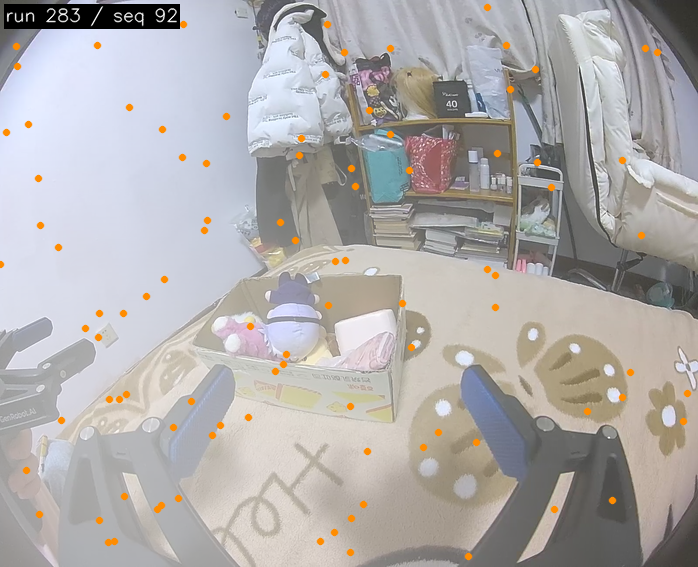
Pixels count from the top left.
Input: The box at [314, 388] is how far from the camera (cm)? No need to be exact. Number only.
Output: 27
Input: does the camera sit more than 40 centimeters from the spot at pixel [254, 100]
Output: yes
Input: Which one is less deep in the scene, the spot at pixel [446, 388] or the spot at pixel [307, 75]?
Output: spot at pixel [446, 388]
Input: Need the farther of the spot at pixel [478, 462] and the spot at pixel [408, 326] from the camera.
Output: spot at pixel [408, 326]
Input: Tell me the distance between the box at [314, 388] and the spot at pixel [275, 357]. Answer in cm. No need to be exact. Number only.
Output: 8
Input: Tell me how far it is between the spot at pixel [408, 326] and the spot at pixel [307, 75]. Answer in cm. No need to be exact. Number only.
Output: 103
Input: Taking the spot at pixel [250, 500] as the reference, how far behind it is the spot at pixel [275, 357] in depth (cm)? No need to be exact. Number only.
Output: 10
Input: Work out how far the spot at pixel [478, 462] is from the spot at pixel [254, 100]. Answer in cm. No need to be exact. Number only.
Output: 122
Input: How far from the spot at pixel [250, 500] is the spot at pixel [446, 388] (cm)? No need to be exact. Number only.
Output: 27
